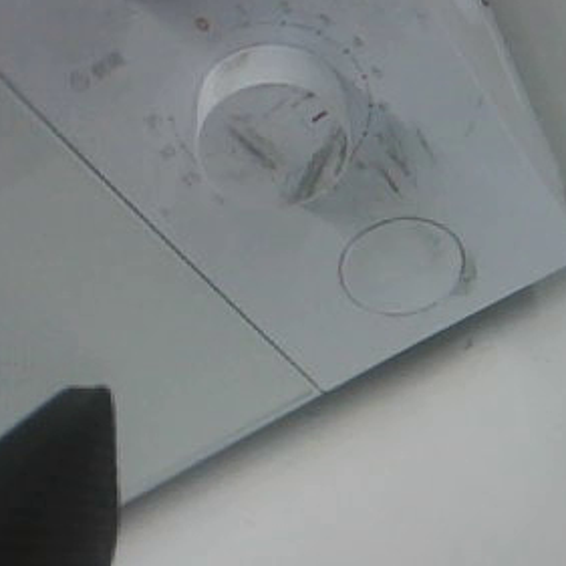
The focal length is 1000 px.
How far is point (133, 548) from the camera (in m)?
0.346
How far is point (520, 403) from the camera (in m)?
0.288
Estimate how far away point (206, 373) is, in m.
0.297
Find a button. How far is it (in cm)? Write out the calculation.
Position in the image: (401, 264)
Endpoints: (346, 293), (458, 238)
Size in pixels = √((458 - 346)² + (293 - 238)²) = 125 px
Real size ≈ 3.6 cm
Distance = focal length · real size / size in pixels = 1000 · 3.6 / 125 = 28.8 cm
